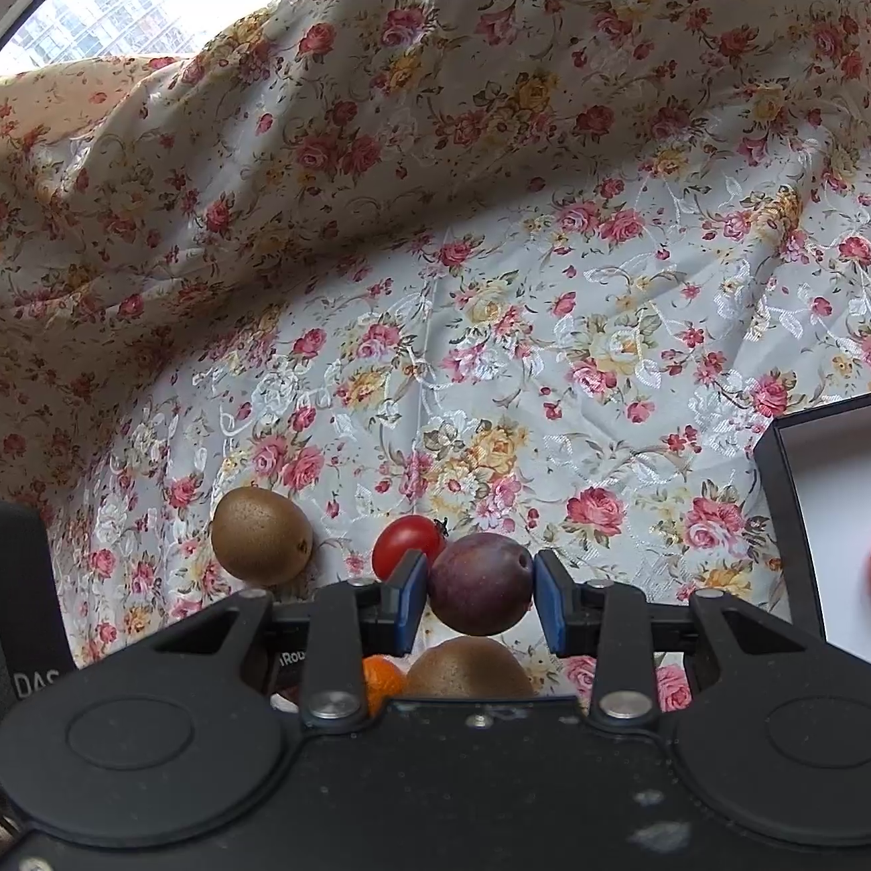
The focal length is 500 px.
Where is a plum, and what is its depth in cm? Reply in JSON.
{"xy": [482, 579], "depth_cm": 12.3}
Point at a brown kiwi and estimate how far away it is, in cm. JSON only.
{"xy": [262, 537], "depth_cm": 23.2}
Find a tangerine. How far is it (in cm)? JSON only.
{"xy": [385, 681], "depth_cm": 20.2}
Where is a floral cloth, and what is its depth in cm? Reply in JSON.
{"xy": [515, 267], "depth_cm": 29.3}
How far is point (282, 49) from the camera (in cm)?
22.2
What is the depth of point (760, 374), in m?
0.229
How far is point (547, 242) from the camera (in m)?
0.293
